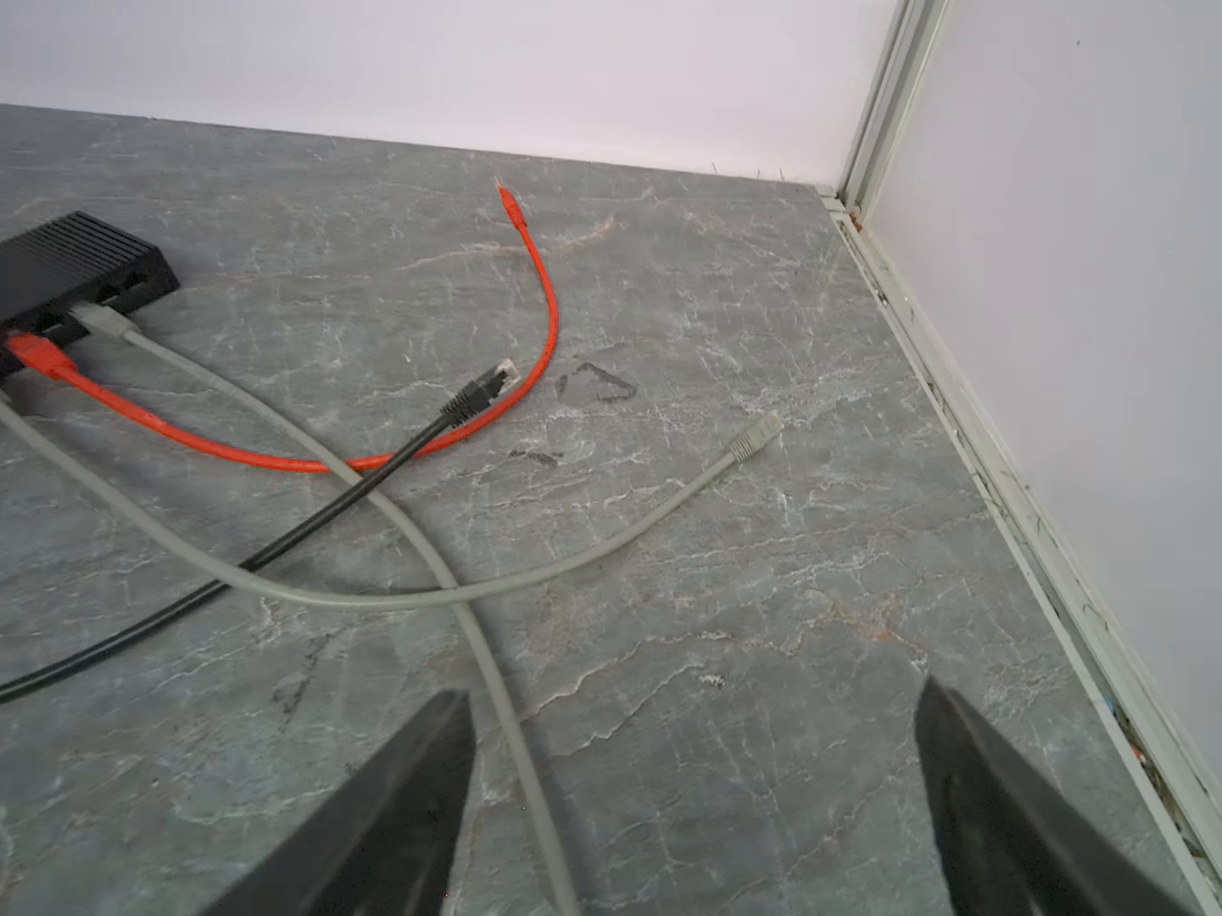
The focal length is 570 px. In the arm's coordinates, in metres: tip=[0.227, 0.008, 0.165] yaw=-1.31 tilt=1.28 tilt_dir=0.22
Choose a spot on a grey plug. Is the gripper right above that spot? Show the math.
Grey plug: pixel (755, 435)
Going straight down, the gripper lands at: (628, 889)
Error right in the picture ~ 0.060 m
Error up in the picture ~ 0.197 m
Picture right, in the arm's axes = (cos(yaw), sin(yaw)) = (cos(-1.31), sin(-1.31)) = (0.258, -0.966)
Picture up, in the arm's axes = (-sin(yaw), cos(yaw)) = (0.966, 0.258)
Move = error right * picture right + error up * picture up = 0.060 * (0.258, -0.966) + 0.197 * (0.966, 0.258) = (0.206, -0.007) m
Goal = tip + move = (0.227, 0.008) + (0.206, -0.007) = (0.433, 0.001) m
Distance to move = sqrt(0.206**2 + (-0.007)**2) = 0.206 m
Lined up (within 0.02 m)? 0.206 >= 0.02, so no
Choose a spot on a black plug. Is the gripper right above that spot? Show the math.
Black plug: pixel (490, 387)
Going straight down, the gripper lands at: (628, 889)
Error right in the picture ~ -0.088 m
Error up in the picture ~ 0.185 m
Picture right, in the arm's axes = (cos(yaw), sin(yaw)) = (cos(-1.31), sin(-1.31)) = (0.258, -0.966)
Picture up, in the arm's axes = (-sin(yaw), cos(yaw)) = (0.966, 0.258)
Move = error right * picture right + error up * picture up = -0.088 * (0.258, -0.966) + 0.185 * (0.966, 0.258) = (0.156, 0.133) m
Goal = tip + move = (0.227, 0.008) + (0.156, 0.133) = (0.383, 0.141) m
Distance to move = sqrt(0.156**2 + 0.133**2) = 0.205 m
Lined up (within 0.02 m)? 0.205 >= 0.02, so no
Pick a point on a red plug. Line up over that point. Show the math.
Red plug: pixel (510, 203)
Going straight down, the gripper lands at: (628, 889)
Error right in the picture ~ -0.120 m
Error up in the picture ~ 0.376 m
Picture right, in the arm's axes = (cos(yaw), sin(yaw)) = (cos(-1.31), sin(-1.31)) = (0.258, -0.966)
Picture up, in the arm's axes = (-sin(yaw), cos(yaw)) = (0.966, 0.258)
Move = error right * picture right + error up * picture up = -0.120 * (0.258, -0.966) + 0.376 * (0.966, 0.258) = (0.332, 0.213) m
Goal = tip + move = (0.227, 0.008) + (0.332, 0.213) = (0.559, 0.221) m
Distance to move = sqrt(0.332**2 + 0.213**2) = 0.394 m
Lined up before moving (within 0.02 m)? 0.394 >= 0.02, so no
